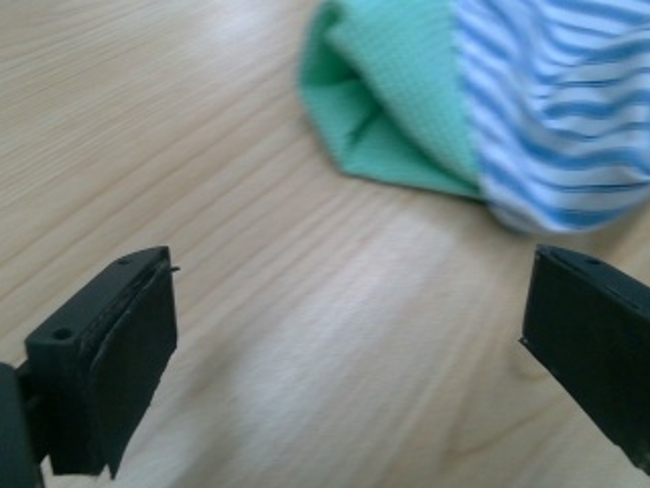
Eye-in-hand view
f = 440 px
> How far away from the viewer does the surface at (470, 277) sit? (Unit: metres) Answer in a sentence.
That's 0.136 meters.
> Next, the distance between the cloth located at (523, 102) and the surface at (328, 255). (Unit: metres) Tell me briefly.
Straight line: 0.086 meters.
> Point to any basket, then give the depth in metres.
The camera can't see the basket from here.
